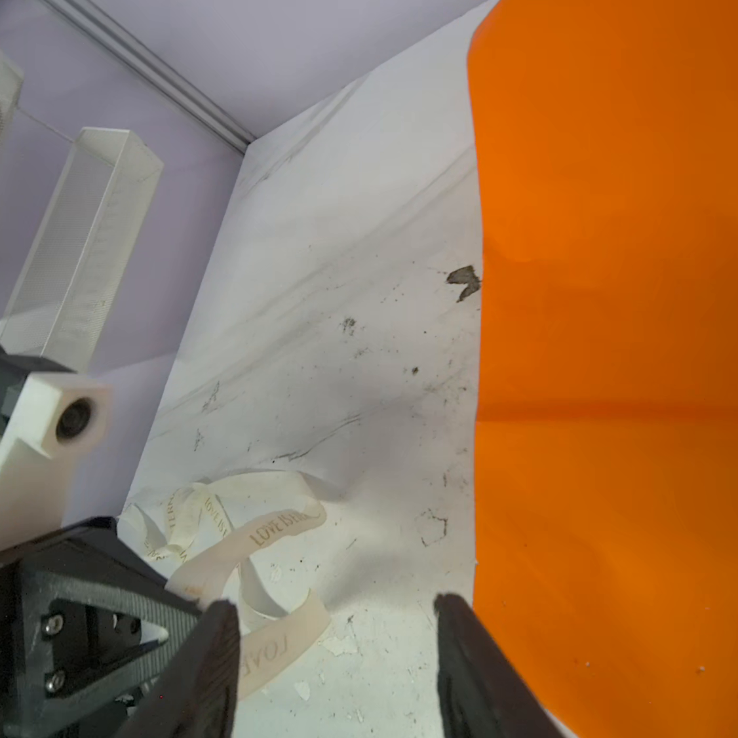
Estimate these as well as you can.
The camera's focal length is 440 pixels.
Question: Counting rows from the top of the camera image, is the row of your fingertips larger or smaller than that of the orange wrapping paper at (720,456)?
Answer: larger

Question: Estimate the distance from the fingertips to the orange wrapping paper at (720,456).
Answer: 15.0 centimetres

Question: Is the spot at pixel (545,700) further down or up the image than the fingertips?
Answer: down

